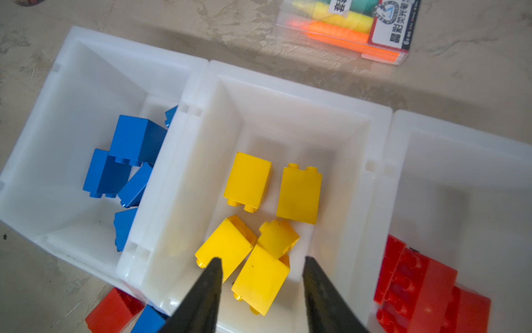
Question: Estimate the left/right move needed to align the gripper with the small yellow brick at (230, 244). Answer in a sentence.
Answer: Taken left-right from the claw, the small yellow brick at (230, 244) is located 2.5 centimeters to the left.

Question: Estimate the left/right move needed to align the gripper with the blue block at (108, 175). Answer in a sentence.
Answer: Taken left-right from the claw, the blue block at (108, 175) is located 14.9 centimeters to the left.

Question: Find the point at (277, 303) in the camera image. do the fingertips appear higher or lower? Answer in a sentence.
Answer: In the camera image, the fingertips appear higher than the point at (277, 303).

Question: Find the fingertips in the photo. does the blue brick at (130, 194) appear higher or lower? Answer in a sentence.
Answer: In the photo, the blue brick at (130, 194) appears higher than the fingertips.

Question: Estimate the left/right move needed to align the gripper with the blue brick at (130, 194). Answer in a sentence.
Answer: Taken left-right from the claw, the blue brick at (130, 194) is located 12.0 centimeters to the left.

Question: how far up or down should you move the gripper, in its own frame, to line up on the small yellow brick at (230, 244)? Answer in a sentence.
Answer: The up/down move of the end effector in its own frame that lines it up with the small yellow brick at (230, 244) is 3.6 centimeters down.

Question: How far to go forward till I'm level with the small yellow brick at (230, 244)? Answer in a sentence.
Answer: The approach depth from the fingertips to the small yellow brick at (230, 244) is about 4.7 centimeters.

